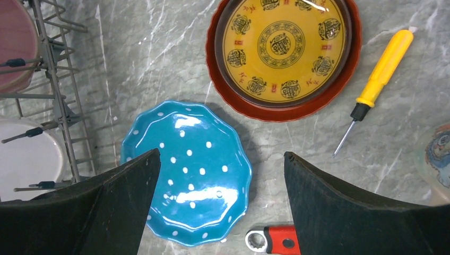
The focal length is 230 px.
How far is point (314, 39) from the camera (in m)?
0.26
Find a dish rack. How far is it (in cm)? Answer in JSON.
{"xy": [55, 71], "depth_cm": 29.2}
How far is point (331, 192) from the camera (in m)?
0.08
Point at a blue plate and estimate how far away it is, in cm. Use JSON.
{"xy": [200, 197], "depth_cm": 31.6}
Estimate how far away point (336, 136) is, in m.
0.27
